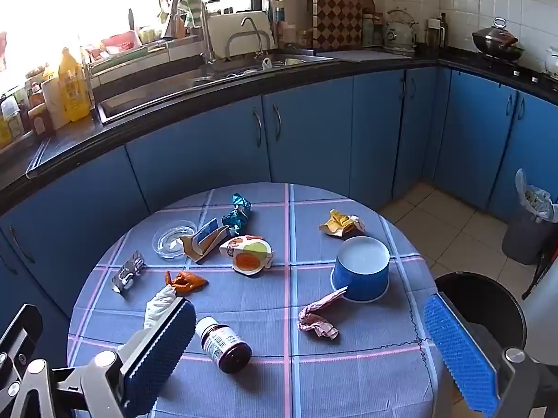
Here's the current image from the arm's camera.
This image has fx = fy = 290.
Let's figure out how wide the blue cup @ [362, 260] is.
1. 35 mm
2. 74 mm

2. 74 mm

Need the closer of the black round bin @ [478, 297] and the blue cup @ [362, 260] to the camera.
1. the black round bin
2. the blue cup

2. the blue cup

